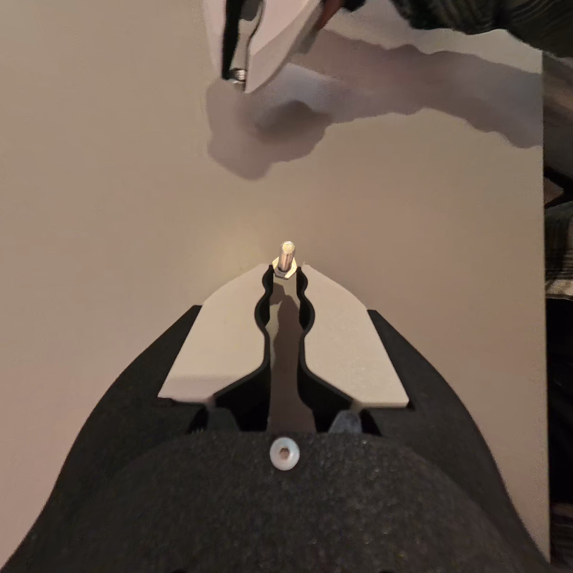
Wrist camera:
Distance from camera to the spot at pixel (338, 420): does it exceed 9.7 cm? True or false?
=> False
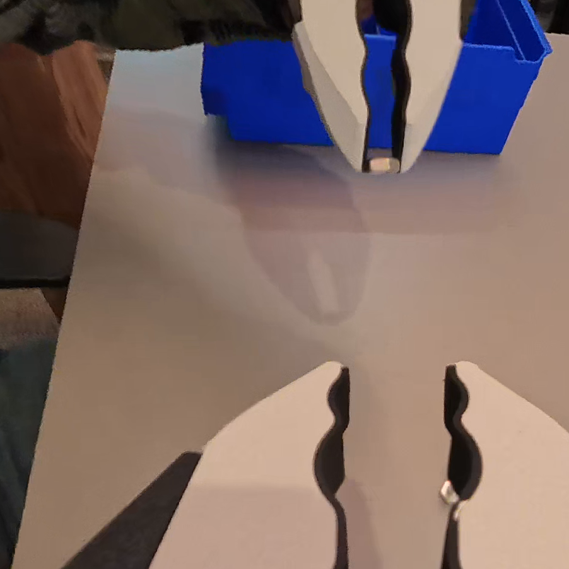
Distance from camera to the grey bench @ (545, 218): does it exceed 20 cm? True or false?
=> True
